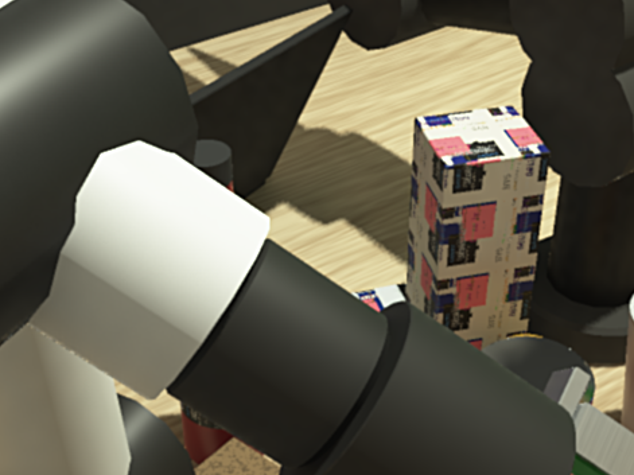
<question>So how far away from us is the box seen at [475, 221] in this picture?</question>
<answer>0.717 m</answer>
<question>When you look at this picture and think about how far things are from the camera, which would you say is nearer, point [10, 466] or point [323, 451]?</question>
<answer>point [323, 451]</answer>
<question>For this photo, is point [339, 341] or point [603, 362] closer to the camera?</question>
<answer>point [339, 341]</answer>
<question>Distance, point [603, 362] to the box seen at [475, 221]?</question>
<answer>0.178 m</answer>
<question>Distance, point [209, 89] to point [10, 466]?</question>
<answer>0.373 m</answer>
<question>distance from camera to point [490, 404]?</question>
<answer>0.289 m</answer>
<question>Is the separation between point [209, 89] and the camera under 0.4 m? Return a boolean.</question>
<answer>false</answer>
